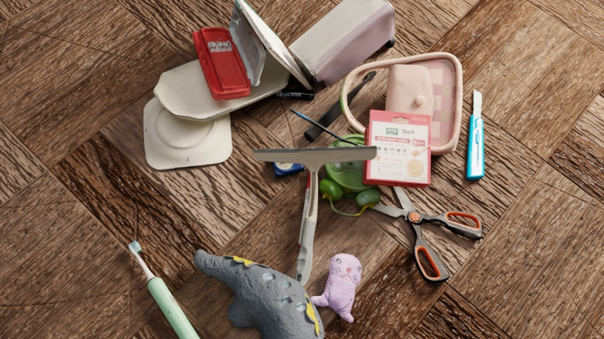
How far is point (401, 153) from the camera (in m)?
1.02
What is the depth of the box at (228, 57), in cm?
111.3
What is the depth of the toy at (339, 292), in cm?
99.6
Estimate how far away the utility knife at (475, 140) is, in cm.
117.8
